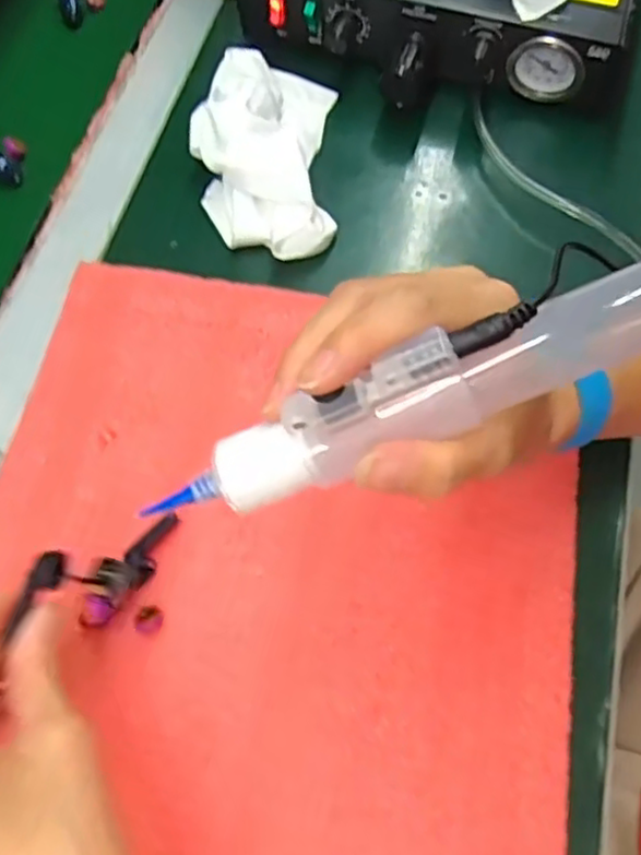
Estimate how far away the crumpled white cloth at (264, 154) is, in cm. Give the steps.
Opposite edges: (248, 47), (248, 248)
True size: about 11.4 cm
Apparent size = 248 - 47 = 201 px
Focal length: about 760 px
Depth = focal length * true size / apparent size = 760 * 11.4 / 201 = 43.1 cm
